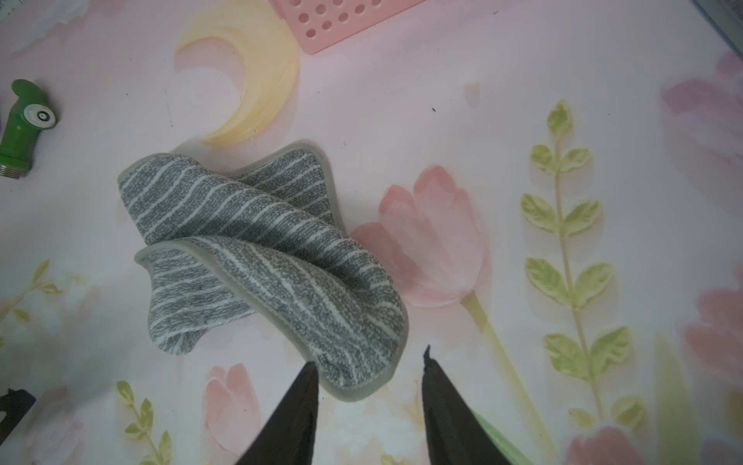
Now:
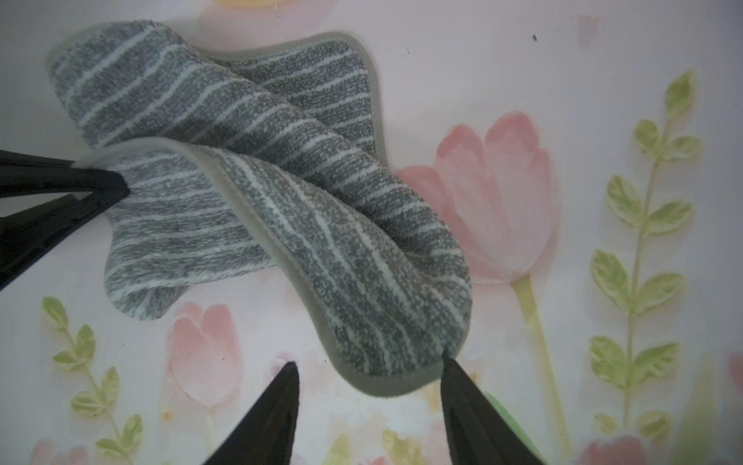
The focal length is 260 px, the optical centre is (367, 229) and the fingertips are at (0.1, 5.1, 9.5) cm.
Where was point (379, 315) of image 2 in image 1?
[341, 341]
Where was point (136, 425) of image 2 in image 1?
out of view
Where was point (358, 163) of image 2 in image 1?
[315, 227]
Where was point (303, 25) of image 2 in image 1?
[273, 144]
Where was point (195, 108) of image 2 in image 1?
[205, 202]
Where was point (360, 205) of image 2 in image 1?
[320, 257]
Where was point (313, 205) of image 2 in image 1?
[279, 275]
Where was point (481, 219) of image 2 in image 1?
[423, 253]
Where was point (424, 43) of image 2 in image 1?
[357, 135]
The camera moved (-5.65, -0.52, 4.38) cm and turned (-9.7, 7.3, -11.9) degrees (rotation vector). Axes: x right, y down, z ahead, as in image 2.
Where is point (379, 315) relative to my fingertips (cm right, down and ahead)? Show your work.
Match in image 1: (341, 341)
Lens distortion: small
Without the rotation = (341, 341) rotated by (9.7, -7.3, 11.9) degrees = (292, 284)
Disparity in x = 292 − 379 = -87 px
Pixels from centre = 292 − 367 = -75 px
Depth = (focal length × move right − pixels from centre × move ahead) / disparity = (260 × (-5.65) − (-75) × 4.38) / (-87) = (-1469 − (-328.5)) / (-87) = -1140.5 / (-87) = 13.1 cm
Right of the camera ≈ 0.6 cm
Down from the camera ≈ 4.1 cm
Offset = (right, down, depth) − fingertips = (0.6, 4.1, 13.1) − (0.1, 5.1, 9.5) = (0.5, -1.0, 3.6) cm
Would the fingertips close on that exact spot? no
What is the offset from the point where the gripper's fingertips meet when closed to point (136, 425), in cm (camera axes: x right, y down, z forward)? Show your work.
Match in image 1: out of view, so can't triangulate
Depth by eye ≈ 18.1 cm
Right of the camera ≈ -16.1 cm
Down from the camera ≈ 12.8 cm
Offset = (right, down, depth) − fingertips = (-16.1, 12.8, 18.1) − (0.1, 5.1, 9.5) = (-16.2, 7.7, 8.6) cm
Would the fingertips close on that exact spot? no
